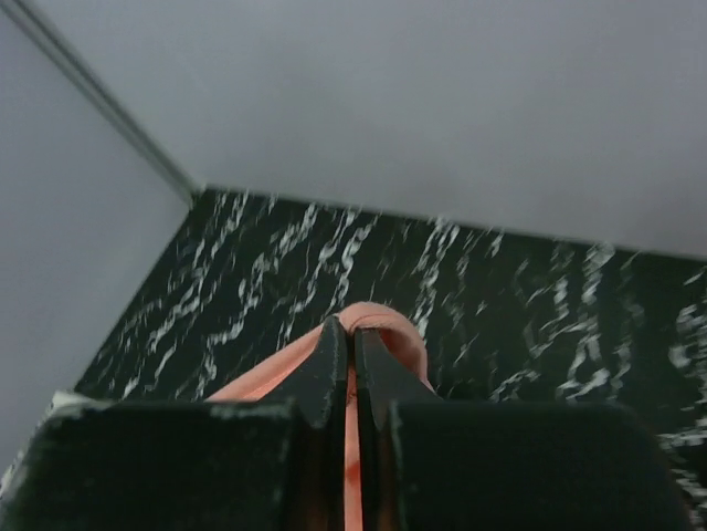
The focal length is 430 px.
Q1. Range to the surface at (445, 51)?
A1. Approximately 42.4 centimeters.

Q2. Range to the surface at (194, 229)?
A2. Approximately 83.1 centimeters.

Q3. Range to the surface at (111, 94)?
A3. Approximately 70.8 centimeters.

